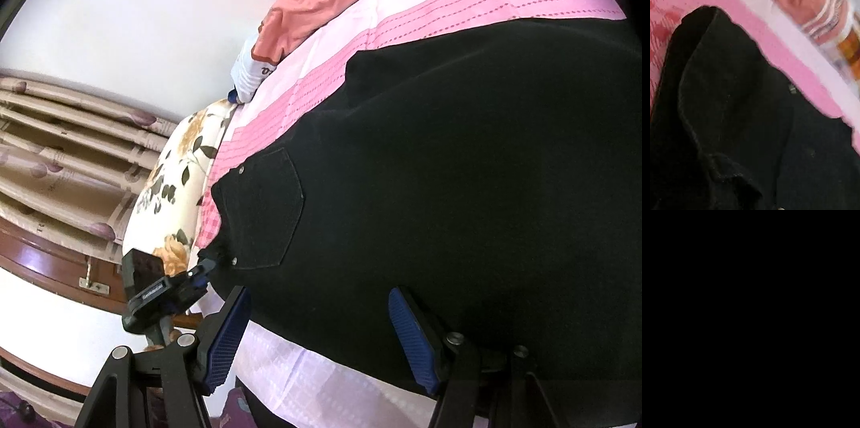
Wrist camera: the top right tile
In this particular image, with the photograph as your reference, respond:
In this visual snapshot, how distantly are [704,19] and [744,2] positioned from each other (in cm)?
19.5

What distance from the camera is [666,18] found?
18.1 cm

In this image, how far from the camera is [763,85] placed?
17.4 cm

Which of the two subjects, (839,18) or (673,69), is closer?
(673,69)

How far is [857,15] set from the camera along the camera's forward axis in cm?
56.2

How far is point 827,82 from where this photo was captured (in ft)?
1.578

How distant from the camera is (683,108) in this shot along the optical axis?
119 millimetres

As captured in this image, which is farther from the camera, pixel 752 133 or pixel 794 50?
pixel 794 50

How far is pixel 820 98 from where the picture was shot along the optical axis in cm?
39.1

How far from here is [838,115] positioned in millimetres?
443

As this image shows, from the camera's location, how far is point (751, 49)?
174 mm

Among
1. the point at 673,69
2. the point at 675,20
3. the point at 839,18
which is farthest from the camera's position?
the point at 839,18

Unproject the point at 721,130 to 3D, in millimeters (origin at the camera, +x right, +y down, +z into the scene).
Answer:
(-19, 14, 134)

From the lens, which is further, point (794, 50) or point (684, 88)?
point (794, 50)

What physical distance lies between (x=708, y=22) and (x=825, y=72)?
39.8 cm

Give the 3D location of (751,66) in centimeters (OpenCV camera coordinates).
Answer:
(-0.2, -2.7, 16.8)

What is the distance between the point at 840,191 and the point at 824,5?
39.7 centimetres

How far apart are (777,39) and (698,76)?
249 mm

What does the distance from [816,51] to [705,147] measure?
0.466 metres

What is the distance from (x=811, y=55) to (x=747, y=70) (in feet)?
1.105

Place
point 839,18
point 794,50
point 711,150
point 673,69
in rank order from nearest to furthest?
point 711,150 → point 673,69 → point 794,50 → point 839,18

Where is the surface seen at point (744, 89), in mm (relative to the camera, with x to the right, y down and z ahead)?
(-7, -10, 159)

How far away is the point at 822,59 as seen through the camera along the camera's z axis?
1.774 ft
